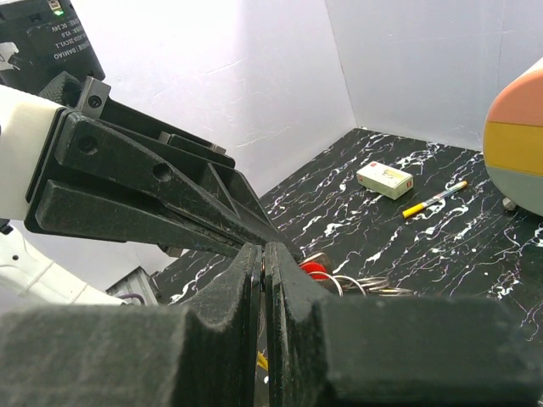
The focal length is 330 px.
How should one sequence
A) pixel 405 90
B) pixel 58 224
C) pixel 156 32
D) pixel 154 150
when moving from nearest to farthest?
pixel 58 224 → pixel 154 150 → pixel 156 32 → pixel 405 90

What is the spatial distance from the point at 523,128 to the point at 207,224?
48.7 centimetres

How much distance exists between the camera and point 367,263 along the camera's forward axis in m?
0.59

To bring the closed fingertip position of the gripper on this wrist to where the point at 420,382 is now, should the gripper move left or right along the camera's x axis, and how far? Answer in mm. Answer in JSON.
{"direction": "right", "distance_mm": 21}

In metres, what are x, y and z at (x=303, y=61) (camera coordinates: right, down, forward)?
(0.081, -0.377, 0.862)

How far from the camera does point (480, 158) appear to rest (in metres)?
0.69

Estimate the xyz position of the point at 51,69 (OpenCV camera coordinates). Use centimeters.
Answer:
(-12.6, -7.8, 18.8)

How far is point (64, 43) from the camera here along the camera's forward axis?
18.9cm

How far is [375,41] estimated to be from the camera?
788mm

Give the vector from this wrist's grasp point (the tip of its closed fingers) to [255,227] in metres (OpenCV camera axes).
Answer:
(0.000, -0.006, 0.019)

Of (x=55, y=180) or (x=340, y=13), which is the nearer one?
(x=55, y=180)

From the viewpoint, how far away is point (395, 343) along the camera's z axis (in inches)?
1.23

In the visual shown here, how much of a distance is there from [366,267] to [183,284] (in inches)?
15.53

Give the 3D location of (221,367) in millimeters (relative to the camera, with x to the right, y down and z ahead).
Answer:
(-8, 26, 54)

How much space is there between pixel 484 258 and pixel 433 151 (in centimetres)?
33.3

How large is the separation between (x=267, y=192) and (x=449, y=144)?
45.3cm

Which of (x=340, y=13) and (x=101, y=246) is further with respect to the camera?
(x=340, y=13)

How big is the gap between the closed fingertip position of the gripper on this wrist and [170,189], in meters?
0.05

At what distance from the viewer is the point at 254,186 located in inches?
36.02

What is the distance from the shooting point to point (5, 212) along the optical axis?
14.4 cm

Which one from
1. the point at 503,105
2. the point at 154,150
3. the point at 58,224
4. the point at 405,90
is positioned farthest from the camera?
the point at 405,90

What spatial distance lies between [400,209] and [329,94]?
0.44m

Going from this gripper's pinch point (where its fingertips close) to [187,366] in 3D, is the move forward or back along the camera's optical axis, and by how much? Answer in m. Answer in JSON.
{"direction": "back", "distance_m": 0.111}

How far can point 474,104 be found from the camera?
2.237 ft

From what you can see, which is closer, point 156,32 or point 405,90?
point 156,32

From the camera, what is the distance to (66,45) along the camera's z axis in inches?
7.47

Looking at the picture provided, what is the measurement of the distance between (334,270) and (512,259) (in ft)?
0.89
